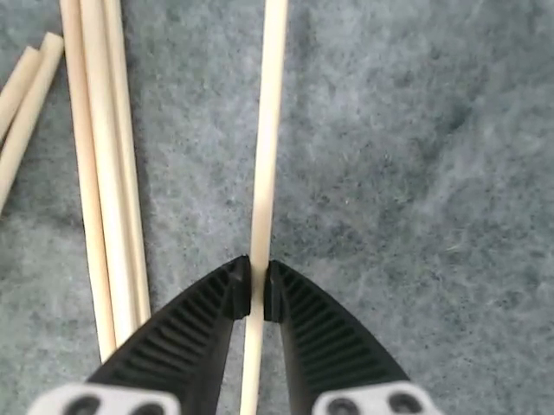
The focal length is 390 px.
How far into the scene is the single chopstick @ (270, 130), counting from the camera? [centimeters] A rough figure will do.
Approx. 12cm
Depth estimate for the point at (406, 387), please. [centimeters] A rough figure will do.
Approx. 8cm
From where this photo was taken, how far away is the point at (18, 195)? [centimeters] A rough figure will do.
Approx. 14cm
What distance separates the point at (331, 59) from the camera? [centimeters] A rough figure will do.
Approx. 12cm
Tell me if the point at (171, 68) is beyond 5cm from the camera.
Yes
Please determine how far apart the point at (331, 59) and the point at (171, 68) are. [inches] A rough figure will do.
Approx. 2in
